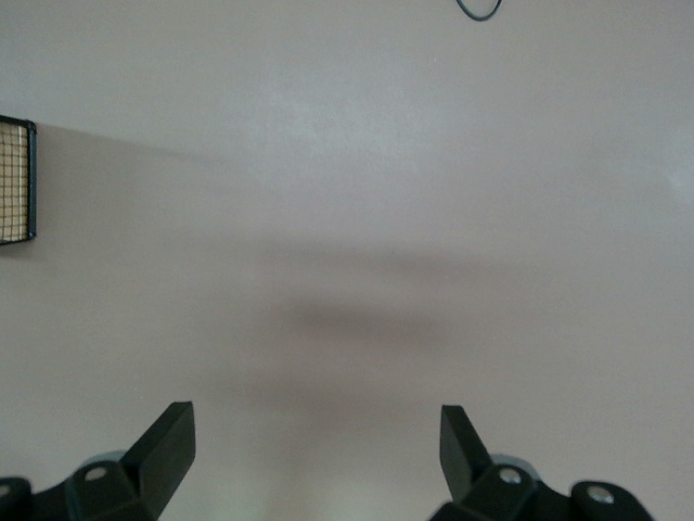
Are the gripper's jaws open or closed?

The jaws are open, with a wide gap between them.

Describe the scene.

The camera looks at a plain, pale grey surface with soft shadows across it. Two black gripper fingers reach in from the bottom, and a dark-framed object with a fine grid is partly visible at the left edge. A thin, dark curved piece shows at the top edge.

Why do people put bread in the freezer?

Freezing keeps bread from going mouldy, so it lasts much longer.

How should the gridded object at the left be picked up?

Grip it gently by its dark outer rim, keeping the jaw tips from snagging in the grid.

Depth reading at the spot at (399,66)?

Roughly 527 millimeters

